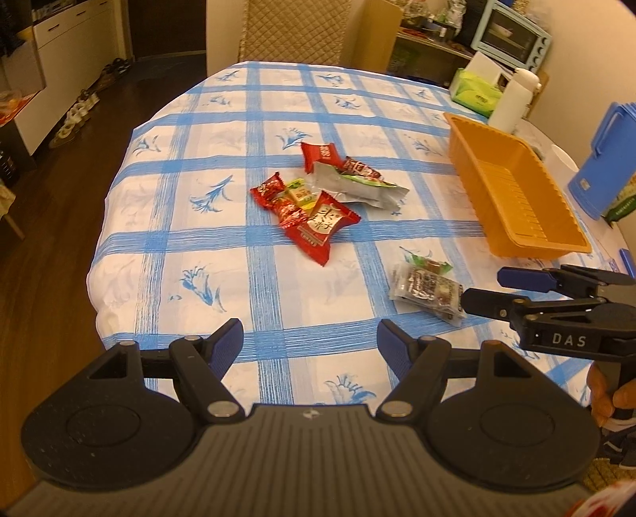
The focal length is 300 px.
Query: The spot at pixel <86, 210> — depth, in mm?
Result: 1166 mm.
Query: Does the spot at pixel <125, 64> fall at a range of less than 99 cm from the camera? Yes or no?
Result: No.
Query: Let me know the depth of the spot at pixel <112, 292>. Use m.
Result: 0.247 m.
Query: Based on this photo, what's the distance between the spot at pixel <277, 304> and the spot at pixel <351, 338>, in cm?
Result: 7.5 cm.
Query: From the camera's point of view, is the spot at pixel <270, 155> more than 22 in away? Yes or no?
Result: No.
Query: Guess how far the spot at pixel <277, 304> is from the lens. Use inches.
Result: 10.6 in.
